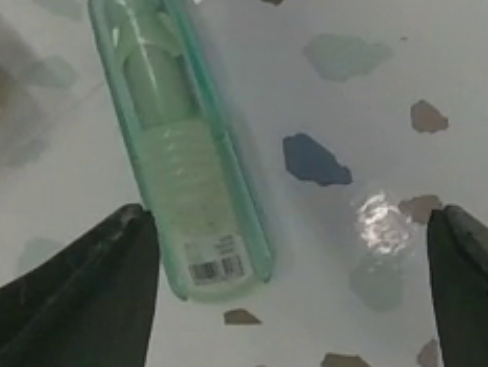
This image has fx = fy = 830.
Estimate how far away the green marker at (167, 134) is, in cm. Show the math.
Actual size ≈ 2.3 cm
Opposite edges: (128, 147), (222, 117)
Size in the image = √((222 - 128)² + (147 - 117)²) = 99 px
Depth = focal length · actual size / size in the image = 830 · 2.3 / 99 = 19.3 cm
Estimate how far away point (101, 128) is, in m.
0.208
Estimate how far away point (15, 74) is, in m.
0.204
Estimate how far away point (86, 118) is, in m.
0.207
